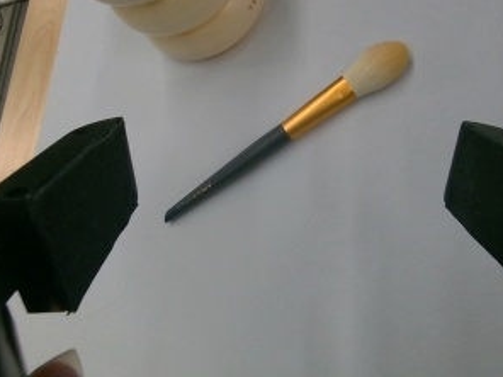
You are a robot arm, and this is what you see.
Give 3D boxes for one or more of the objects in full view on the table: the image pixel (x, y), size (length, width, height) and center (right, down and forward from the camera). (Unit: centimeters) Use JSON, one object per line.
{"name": "makeup brush", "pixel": [383, 63], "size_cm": [17.4, 2.0, 1.6], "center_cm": [1.7, -3.0, 22.4]}

